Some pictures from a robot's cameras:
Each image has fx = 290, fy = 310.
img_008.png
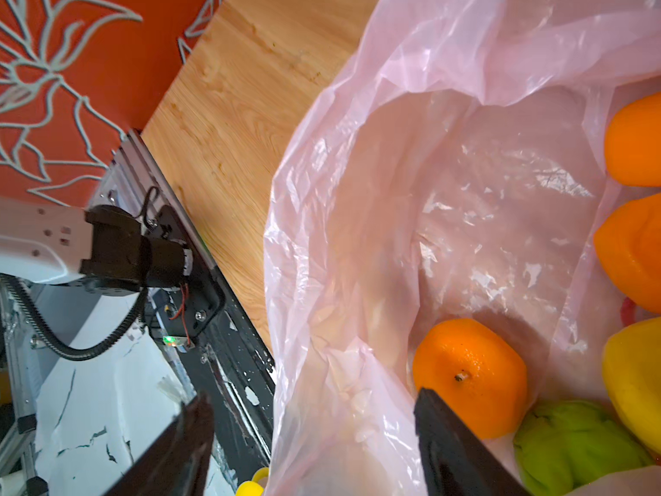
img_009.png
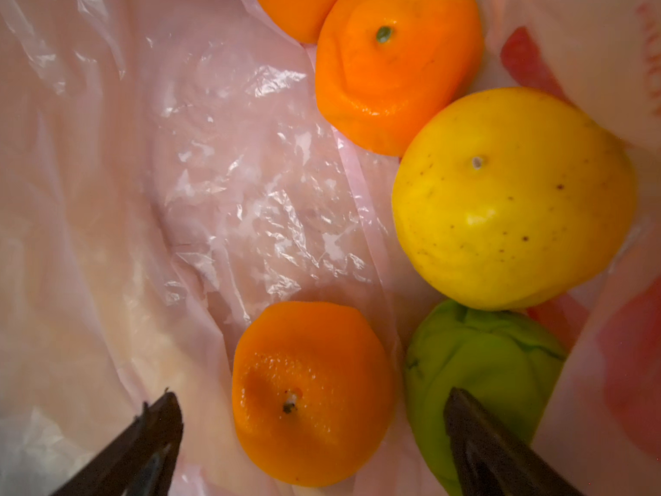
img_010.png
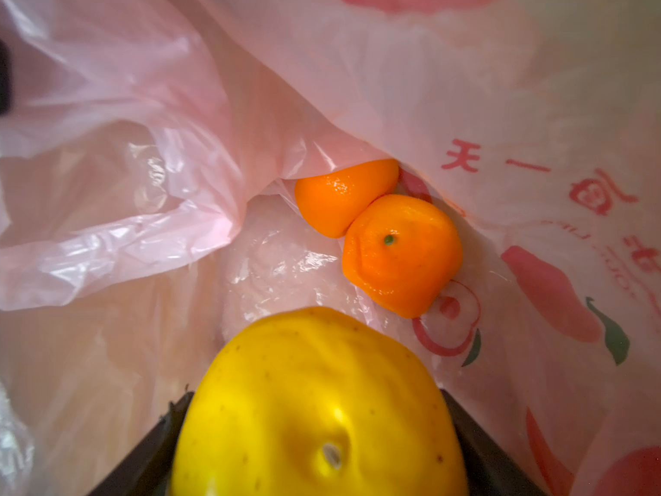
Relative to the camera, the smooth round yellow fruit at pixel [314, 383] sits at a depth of 7.5 centimeters.
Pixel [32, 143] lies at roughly 7.8 centimeters from the camera.
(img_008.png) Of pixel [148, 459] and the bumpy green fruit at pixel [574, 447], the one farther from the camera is the bumpy green fruit at pixel [574, 447].
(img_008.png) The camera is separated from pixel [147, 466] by 6.5 centimeters.
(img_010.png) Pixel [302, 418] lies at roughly 7.1 centimeters from the camera.
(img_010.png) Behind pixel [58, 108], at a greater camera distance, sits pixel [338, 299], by 15.1 centimeters.
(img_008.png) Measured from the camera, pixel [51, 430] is 53.3 centimeters away.
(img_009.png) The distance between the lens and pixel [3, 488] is 19.1 centimeters.
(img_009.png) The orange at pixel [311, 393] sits 11.9 centimeters from the camera.
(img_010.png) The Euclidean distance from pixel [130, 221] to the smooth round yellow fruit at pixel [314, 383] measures 9.6 centimeters.
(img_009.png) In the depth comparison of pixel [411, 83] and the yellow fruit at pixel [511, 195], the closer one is the yellow fruit at pixel [511, 195].
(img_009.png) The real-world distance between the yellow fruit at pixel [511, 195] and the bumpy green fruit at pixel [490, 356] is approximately 5.4 centimeters.
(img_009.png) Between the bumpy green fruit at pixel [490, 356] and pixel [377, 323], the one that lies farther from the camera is pixel [377, 323].
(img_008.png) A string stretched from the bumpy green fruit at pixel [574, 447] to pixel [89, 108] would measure 75.5 centimeters.
